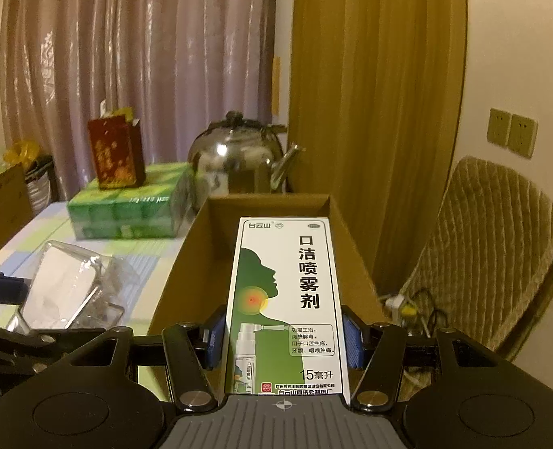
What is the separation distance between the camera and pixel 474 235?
2.010ft

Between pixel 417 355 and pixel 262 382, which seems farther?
pixel 262 382

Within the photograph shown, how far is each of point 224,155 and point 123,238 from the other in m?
0.288

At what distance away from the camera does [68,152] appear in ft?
4.763

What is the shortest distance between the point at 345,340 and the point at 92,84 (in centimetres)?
172.6

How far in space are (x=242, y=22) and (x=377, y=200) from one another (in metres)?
1.122

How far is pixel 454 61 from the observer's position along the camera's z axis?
2.139 feet

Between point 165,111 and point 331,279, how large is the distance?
1589mm

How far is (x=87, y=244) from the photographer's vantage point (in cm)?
58.9

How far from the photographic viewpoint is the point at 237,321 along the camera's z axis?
4.77 inches

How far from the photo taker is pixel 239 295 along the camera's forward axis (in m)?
0.131

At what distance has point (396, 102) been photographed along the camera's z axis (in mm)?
712

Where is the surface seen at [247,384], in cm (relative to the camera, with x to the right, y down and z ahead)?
(-1.1, 5.9, 10.0)

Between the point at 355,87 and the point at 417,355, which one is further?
the point at 355,87

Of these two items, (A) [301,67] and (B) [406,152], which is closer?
(A) [301,67]

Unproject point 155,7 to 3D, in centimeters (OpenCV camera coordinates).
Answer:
(-62.5, -113.1, 117.4)

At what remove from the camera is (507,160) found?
552mm

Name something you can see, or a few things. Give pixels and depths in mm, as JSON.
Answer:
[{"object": "upright throat-spray carton", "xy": [284, 303], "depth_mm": 127}, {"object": "cardboard box", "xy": [188, 283], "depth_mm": 363}]
